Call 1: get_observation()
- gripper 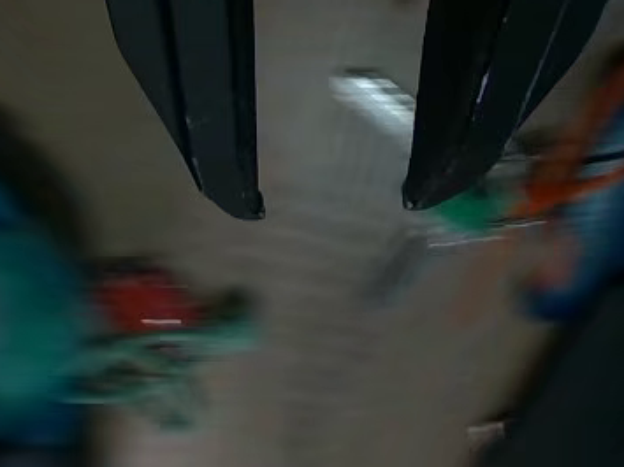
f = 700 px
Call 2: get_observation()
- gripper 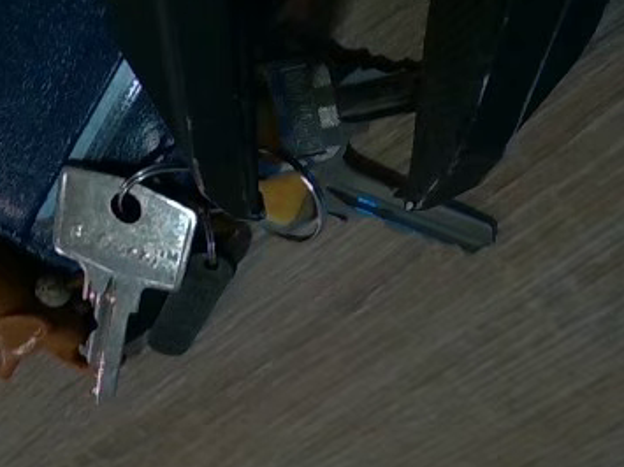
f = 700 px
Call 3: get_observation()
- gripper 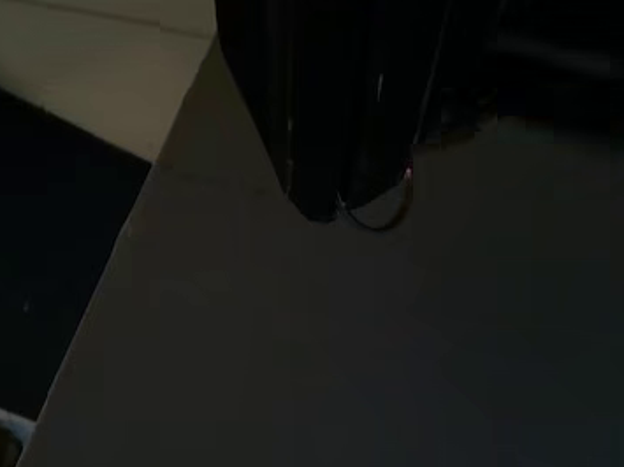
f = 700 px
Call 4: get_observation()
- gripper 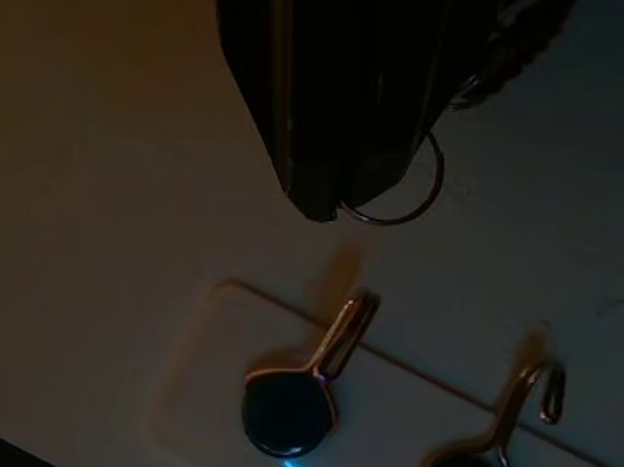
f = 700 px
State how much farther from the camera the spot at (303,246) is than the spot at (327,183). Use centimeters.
6.3

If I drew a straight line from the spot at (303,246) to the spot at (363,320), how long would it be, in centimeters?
2.0

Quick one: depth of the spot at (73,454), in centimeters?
15.1

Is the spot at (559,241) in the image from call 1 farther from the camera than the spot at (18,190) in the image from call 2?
yes

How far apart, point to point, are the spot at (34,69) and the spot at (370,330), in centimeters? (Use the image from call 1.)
10.5

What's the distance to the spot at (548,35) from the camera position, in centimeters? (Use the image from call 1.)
7.7

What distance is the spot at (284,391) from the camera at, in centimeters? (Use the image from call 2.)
15.3

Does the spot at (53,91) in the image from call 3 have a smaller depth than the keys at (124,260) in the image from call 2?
no

